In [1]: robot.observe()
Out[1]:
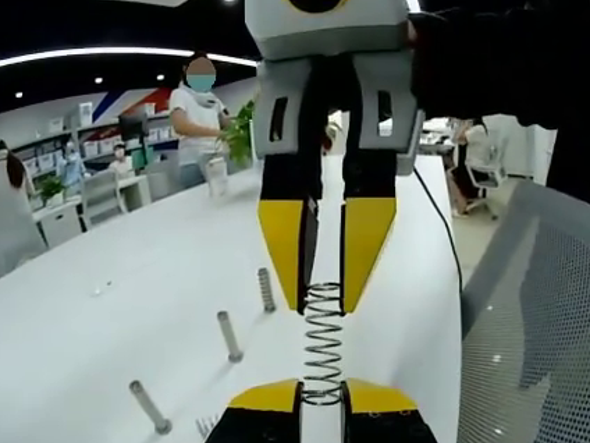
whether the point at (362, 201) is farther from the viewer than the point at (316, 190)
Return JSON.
{"result": false}

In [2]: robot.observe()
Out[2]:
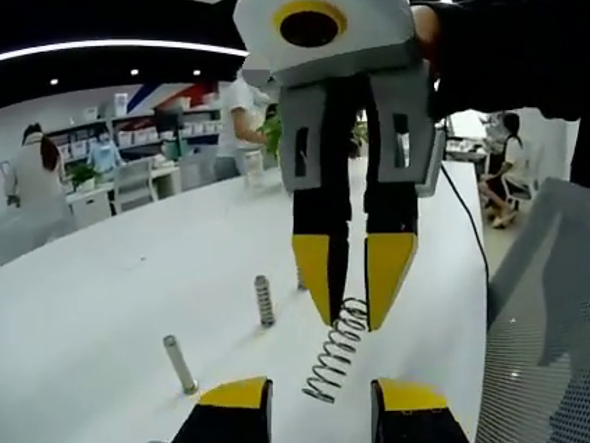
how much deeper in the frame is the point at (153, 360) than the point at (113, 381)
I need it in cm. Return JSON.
{"result_cm": 3.6}

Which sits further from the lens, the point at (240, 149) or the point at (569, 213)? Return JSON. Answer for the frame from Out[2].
{"result": "point at (240, 149)"}

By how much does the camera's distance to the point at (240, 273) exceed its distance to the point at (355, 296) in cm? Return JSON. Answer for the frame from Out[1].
{"result_cm": 36.2}

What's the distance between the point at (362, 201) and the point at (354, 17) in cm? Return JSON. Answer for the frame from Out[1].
{"result_cm": 8.6}

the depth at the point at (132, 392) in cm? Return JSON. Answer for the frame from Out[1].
{"result_cm": 17.5}

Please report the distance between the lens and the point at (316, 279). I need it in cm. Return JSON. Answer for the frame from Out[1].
{"result_cm": 42.7}

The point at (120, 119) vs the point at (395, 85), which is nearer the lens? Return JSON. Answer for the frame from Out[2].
{"result": "point at (395, 85)"}

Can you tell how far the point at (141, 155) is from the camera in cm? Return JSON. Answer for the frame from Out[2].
{"result_cm": 489.4}

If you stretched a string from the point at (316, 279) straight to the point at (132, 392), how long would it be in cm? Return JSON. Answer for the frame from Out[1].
{"result_cm": 30.2}

